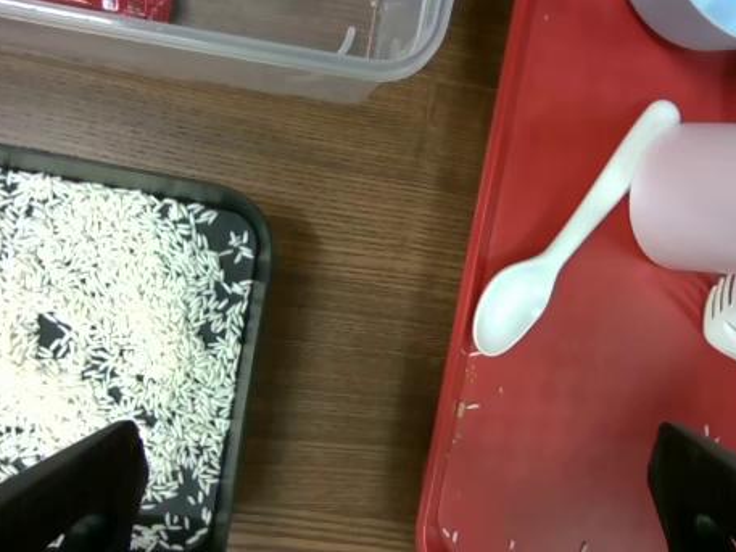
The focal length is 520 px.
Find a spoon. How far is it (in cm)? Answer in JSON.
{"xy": [517, 293], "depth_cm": 26.2}
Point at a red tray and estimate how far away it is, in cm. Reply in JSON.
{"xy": [535, 486], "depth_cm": 28.1}
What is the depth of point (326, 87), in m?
0.225
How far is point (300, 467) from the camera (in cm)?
26.0
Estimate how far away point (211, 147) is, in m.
0.238
